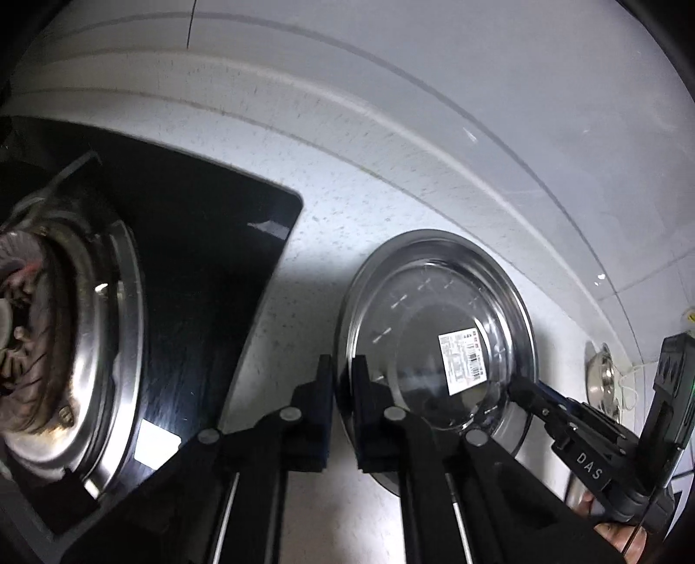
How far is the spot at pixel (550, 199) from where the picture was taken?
17.6 centimetres.
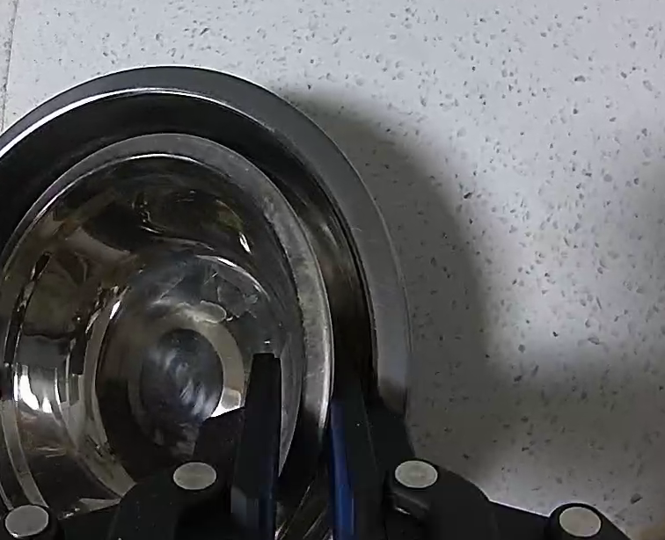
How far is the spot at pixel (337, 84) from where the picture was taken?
19.6 centimetres.
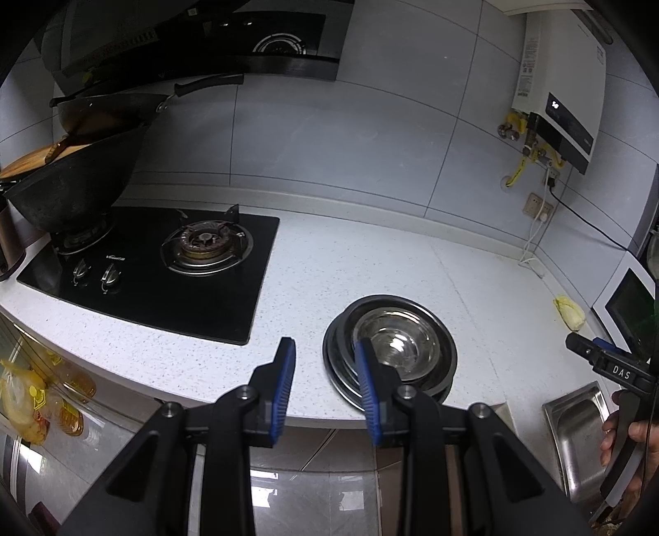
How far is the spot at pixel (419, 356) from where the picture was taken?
34.8 centimetres.
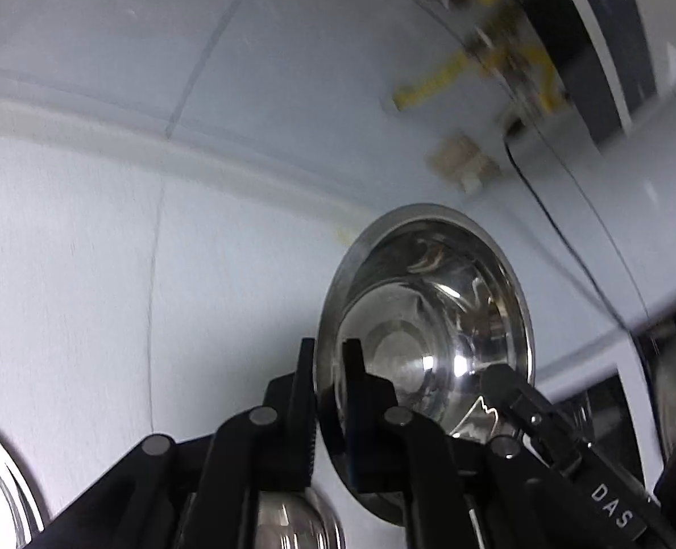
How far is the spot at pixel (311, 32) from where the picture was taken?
32.6 centimetres.
